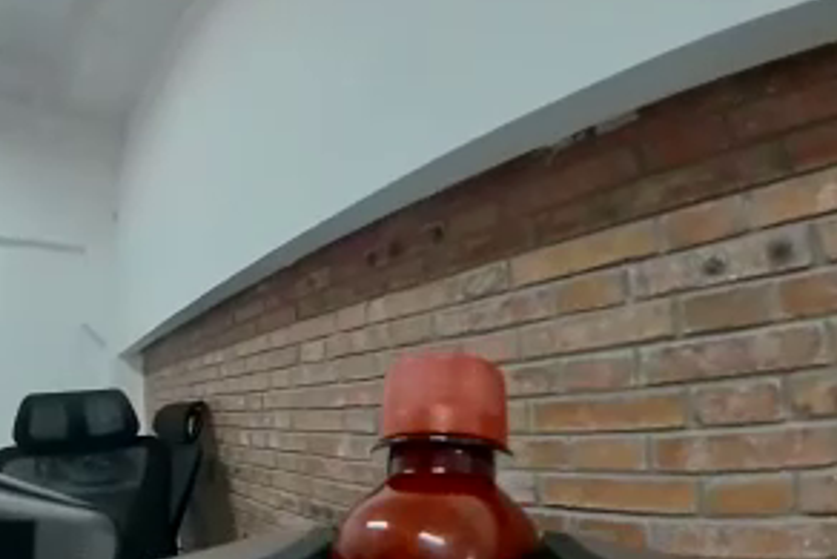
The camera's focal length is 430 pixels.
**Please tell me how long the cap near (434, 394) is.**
28 millimeters

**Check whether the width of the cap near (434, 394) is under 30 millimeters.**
yep

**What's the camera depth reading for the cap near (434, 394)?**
94 millimeters

